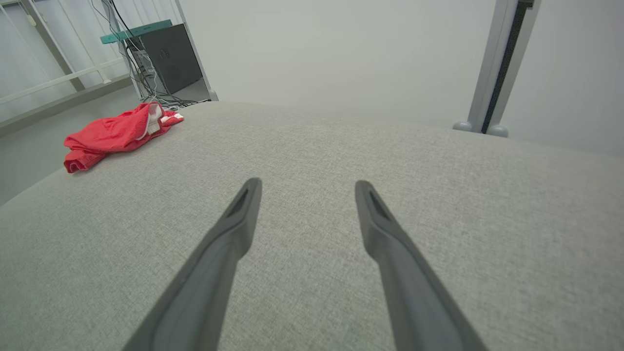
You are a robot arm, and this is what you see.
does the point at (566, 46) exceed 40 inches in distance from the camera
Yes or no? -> No.
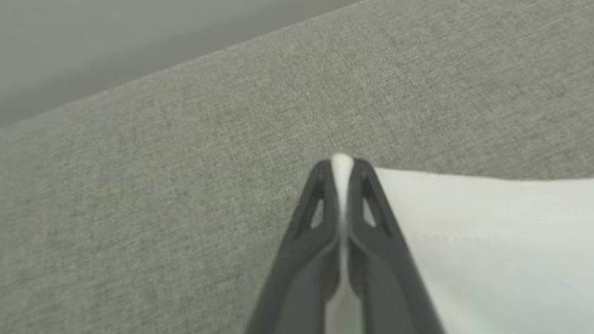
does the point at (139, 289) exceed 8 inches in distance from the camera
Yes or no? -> No.
